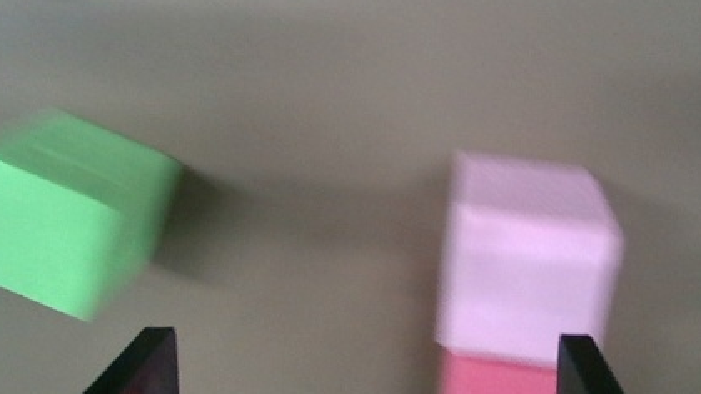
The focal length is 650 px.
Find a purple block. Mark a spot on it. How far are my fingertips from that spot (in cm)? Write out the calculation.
Where the fingertips would meet: pixel (368, 365), depth ≈ 16.4 cm
Purple block: pixel (531, 239), depth ≈ 24.1 cm
Forward = object depth − fingertip depth = 24.1 − 16.4 = 7.7 cm
Right of the fingertips ≈ 5.6 cm
Down from the fingertips ≈ -1.8 cm
Total distance = √(forward² + right² + down²) = √(7.7² + 5.6² + (-1.8)²) = 9.7 cm
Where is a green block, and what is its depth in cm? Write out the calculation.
Pixel: (57, 206)
Edges: (18, 292), (88, 122)
Apparent span = √((88 − 18)² + (292 − 122)²) = 184 px
Actual span ≈ 8.0 cm
Depth = focal length × actual span / apparent span = 650 × 8.0 / 184 = 28.3 cm
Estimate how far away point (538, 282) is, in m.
0.245
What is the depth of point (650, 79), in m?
0.279
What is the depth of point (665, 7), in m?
0.270
